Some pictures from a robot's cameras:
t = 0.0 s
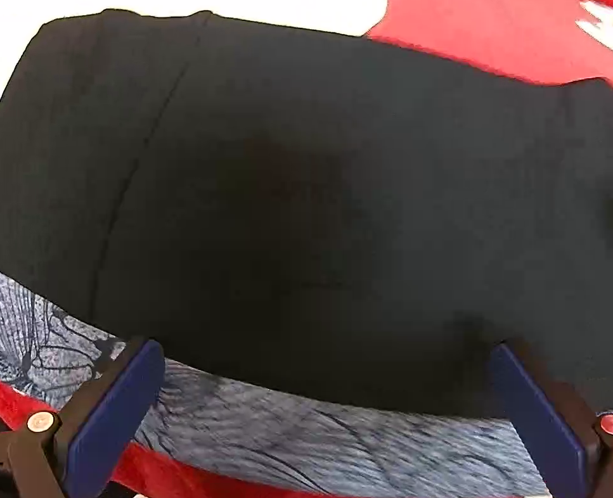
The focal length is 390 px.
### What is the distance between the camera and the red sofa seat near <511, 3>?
242 millimetres

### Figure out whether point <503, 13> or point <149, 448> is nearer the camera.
point <149, 448>

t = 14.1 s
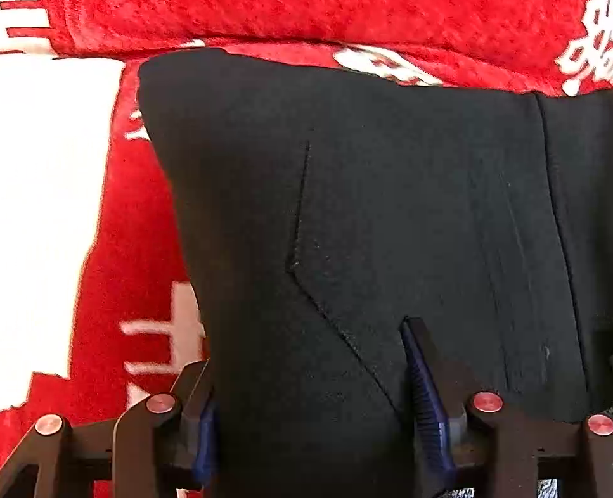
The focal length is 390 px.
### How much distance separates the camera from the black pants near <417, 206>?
130 millimetres

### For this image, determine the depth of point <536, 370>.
130 millimetres

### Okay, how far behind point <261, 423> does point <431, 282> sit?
36 millimetres

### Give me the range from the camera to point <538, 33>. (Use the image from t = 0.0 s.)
227 millimetres

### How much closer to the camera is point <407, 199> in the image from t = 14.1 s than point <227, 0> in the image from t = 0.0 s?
71 millimetres

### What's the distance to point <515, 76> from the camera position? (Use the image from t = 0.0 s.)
194 millimetres

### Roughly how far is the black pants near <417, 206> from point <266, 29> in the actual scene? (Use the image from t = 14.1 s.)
343 millimetres

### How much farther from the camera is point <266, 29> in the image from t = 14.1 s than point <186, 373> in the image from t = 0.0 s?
268 millimetres

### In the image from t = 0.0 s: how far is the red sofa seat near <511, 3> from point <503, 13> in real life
33 millimetres

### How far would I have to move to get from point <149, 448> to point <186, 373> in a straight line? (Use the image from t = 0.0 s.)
34 millimetres

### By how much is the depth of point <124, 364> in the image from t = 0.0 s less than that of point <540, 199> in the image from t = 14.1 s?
56 millimetres

